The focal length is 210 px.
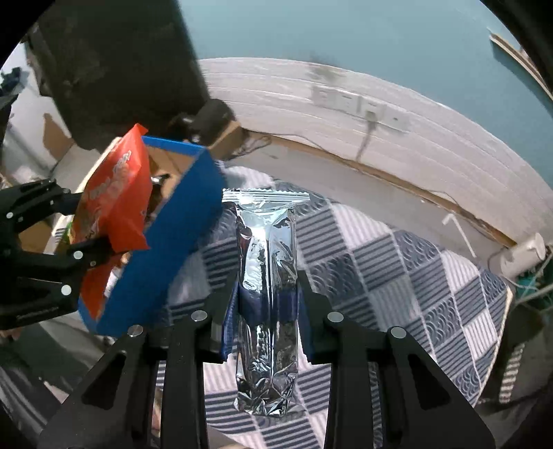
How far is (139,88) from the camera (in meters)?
0.543

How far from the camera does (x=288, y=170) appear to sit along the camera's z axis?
0.858 meters

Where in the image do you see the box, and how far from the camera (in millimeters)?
(165, 248), 268 millimeters

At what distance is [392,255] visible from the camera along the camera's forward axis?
0.284 m

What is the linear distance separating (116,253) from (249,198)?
105 mm

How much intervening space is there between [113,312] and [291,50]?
30.70 inches

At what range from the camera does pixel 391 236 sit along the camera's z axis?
0.290m

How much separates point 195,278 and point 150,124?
27.34 inches

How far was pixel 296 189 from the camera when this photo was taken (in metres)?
0.343

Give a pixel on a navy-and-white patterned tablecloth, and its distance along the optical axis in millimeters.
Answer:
(397, 276), 274 millimeters

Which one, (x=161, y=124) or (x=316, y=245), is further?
(x=161, y=124)

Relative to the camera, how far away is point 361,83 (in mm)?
504

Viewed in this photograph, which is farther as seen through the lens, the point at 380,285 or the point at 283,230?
the point at 380,285

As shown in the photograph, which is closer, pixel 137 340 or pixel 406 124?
pixel 137 340

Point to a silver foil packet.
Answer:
(268, 276)

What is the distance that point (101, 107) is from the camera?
1.503 ft

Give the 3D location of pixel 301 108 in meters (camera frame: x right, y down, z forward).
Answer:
(0.127, -0.429, 0.708)

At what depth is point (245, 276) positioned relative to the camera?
100 millimetres

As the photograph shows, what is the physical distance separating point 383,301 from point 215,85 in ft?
3.169

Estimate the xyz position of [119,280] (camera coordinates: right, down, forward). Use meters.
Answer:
(-0.176, 0.068, 0.202)
